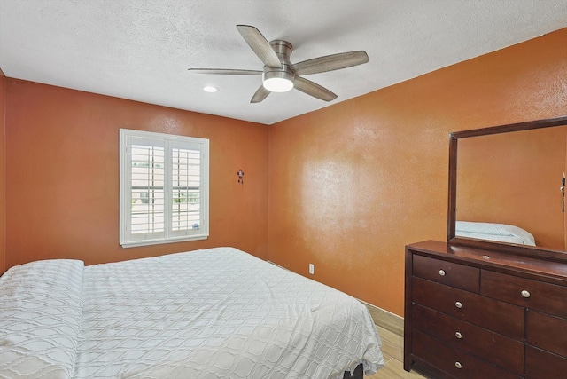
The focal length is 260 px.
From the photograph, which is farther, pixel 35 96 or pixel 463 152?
pixel 35 96

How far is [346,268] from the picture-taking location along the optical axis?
3184mm

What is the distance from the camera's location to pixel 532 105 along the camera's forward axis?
1.86 meters

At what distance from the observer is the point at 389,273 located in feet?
8.94

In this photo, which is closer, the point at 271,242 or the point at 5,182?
the point at 5,182

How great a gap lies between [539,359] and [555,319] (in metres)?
0.26

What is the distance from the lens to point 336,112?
3324 mm

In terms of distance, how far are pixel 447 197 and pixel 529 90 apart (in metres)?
0.93

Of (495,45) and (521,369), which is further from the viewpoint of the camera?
(495,45)

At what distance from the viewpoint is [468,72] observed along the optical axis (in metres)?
2.17

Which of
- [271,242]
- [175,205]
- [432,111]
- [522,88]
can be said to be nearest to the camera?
[522,88]

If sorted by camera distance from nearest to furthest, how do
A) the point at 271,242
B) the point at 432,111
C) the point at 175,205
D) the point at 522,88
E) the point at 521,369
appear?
1. the point at 521,369
2. the point at 522,88
3. the point at 432,111
4. the point at 175,205
5. the point at 271,242

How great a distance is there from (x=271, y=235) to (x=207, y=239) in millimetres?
1086

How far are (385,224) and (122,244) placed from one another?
3.07m

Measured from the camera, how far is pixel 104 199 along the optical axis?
3.09 meters

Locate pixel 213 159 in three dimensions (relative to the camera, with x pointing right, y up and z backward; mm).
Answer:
(-1039, 444, -3891)

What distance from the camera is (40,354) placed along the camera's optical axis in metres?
1.00

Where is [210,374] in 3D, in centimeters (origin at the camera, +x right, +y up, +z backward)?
(-30, -77, -110)

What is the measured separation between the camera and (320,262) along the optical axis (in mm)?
3555

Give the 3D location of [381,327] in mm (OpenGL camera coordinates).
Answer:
(1018, -1427, -2742)

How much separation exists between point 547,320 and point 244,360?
5.40ft

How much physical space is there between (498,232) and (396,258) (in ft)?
2.99

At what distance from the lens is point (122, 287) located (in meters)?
1.90
